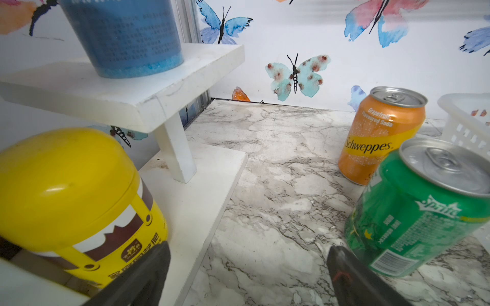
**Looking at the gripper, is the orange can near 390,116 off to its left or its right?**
right

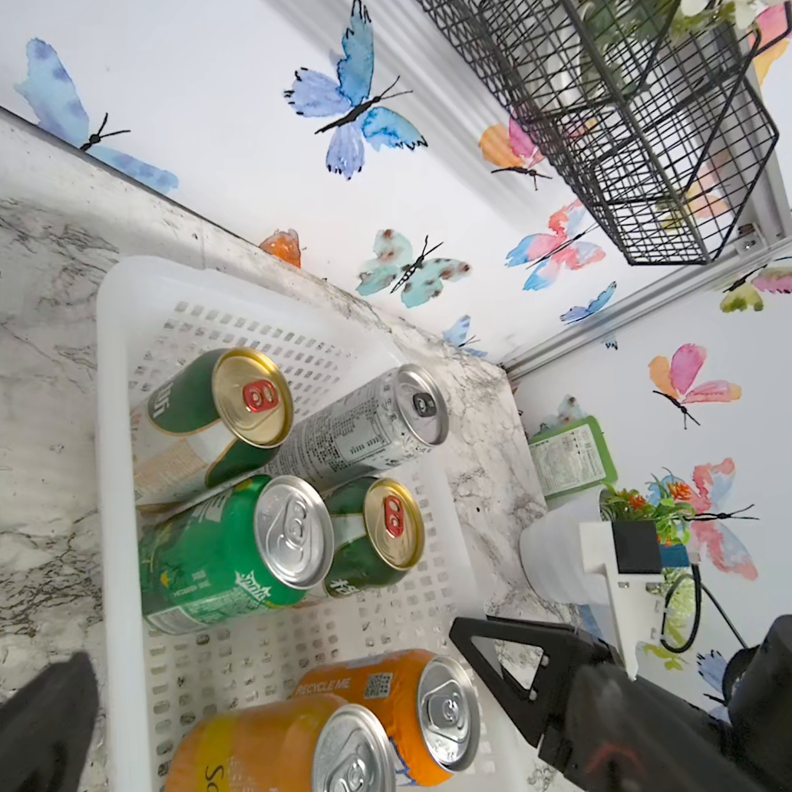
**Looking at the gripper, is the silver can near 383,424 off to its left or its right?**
right

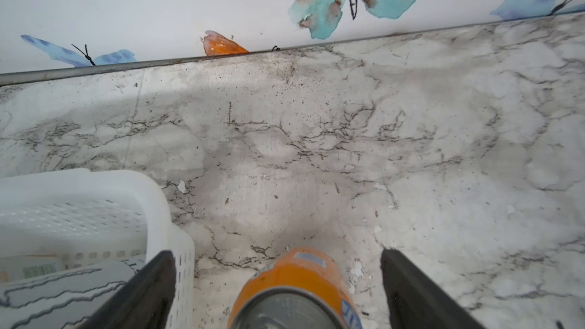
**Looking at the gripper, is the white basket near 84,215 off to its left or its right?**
left

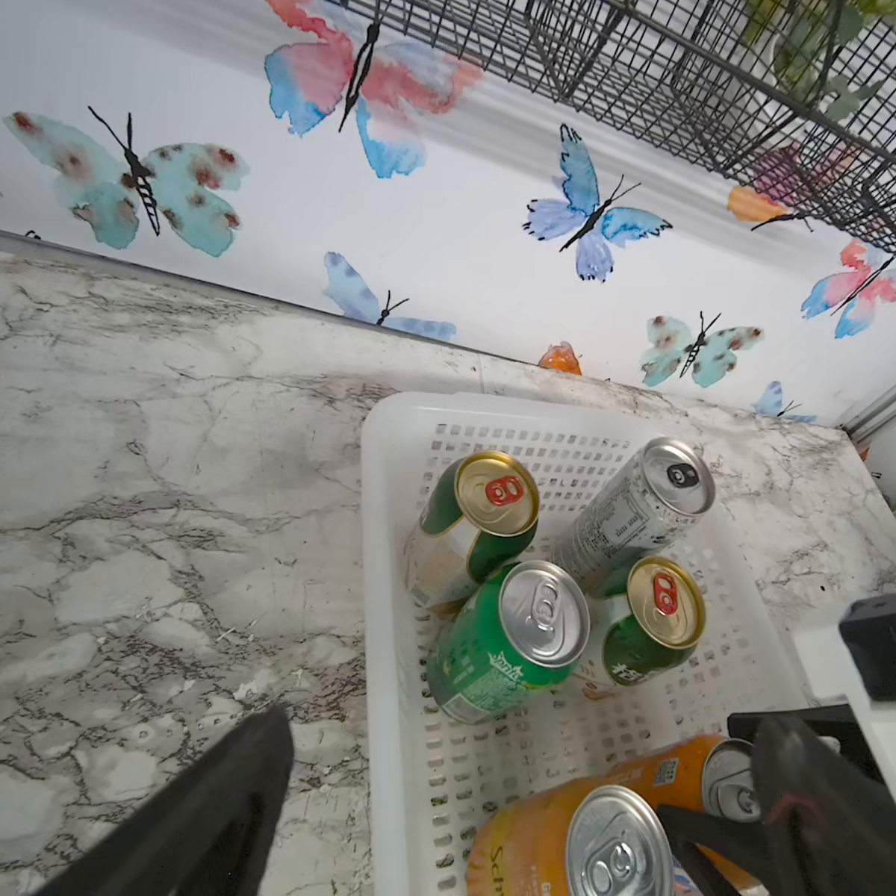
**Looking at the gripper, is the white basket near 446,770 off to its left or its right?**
left

